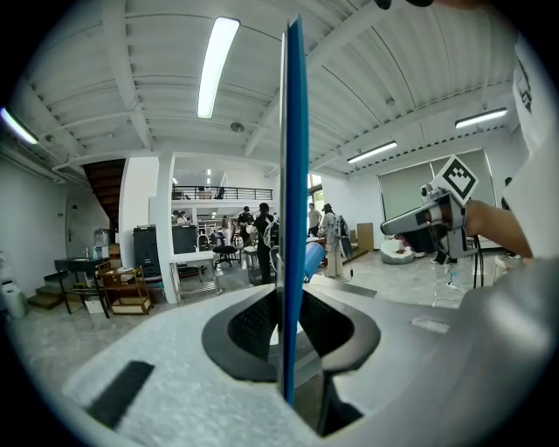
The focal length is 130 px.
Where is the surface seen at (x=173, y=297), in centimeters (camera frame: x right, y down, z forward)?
(-182.0, 126.1, 163.1)

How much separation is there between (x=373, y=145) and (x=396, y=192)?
1878 mm

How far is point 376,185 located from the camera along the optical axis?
3785mm

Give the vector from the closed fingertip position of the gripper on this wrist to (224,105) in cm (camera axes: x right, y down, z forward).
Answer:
(-84.0, -168.9, 129.4)

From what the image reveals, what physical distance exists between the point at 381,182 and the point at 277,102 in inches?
163.43

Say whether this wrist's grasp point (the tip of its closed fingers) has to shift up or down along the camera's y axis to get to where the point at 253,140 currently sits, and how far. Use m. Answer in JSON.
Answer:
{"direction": "up", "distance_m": 1.511}

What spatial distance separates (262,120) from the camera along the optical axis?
1.75 metres

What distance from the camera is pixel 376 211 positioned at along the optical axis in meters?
3.88

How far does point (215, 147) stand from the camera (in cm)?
223.5

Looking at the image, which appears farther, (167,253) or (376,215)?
(376,215)

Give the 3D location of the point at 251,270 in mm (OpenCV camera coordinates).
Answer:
(-607, 950, 2436)

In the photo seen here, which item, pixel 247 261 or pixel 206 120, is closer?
pixel 206 120

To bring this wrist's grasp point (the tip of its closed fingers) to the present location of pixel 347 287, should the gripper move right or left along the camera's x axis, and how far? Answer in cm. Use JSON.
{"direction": "right", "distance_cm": 37.6}

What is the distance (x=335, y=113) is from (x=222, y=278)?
355.2 centimetres

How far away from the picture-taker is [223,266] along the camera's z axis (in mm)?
2922

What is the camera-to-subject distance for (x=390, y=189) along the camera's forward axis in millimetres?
3553

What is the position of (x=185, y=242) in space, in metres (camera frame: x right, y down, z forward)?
(-1.912, 0.411, 2.227)

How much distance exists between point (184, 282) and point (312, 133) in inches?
146.66

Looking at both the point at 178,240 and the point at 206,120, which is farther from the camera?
the point at 178,240

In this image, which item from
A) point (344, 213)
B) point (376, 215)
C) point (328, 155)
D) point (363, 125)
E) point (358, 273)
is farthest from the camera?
point (344, 213)

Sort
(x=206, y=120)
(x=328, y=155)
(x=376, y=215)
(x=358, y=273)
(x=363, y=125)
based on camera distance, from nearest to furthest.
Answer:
(x=206, y=120)
(x=363, y=125)
(x=358, y=273)
(x=328, y=155)
(x=376, y=215)

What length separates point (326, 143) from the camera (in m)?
2.65

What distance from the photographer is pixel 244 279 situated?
8.380ft

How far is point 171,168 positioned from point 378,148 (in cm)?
402.9

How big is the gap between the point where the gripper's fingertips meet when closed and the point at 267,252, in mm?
2152

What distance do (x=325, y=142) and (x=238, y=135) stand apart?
6.062ft

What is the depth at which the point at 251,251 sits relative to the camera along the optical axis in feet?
7.69
